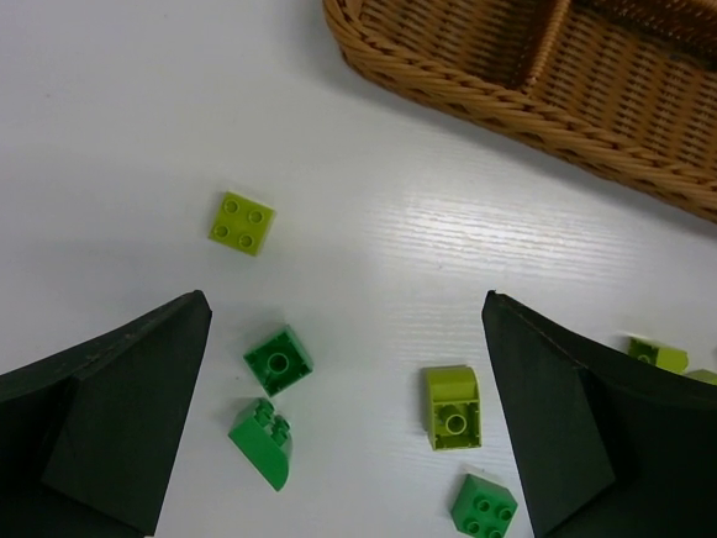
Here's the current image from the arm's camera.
### As the camera sees it, on which side, left or right, is the lime square at 241,222 free to be touched without a sideways swipe also catching the lime slope at 452,407?
left

### If I put my fingers on the left side of the lime square at 241,222, from the camera's view, are they between the lime square at 241,222 and the lime slope at 452,407?
no

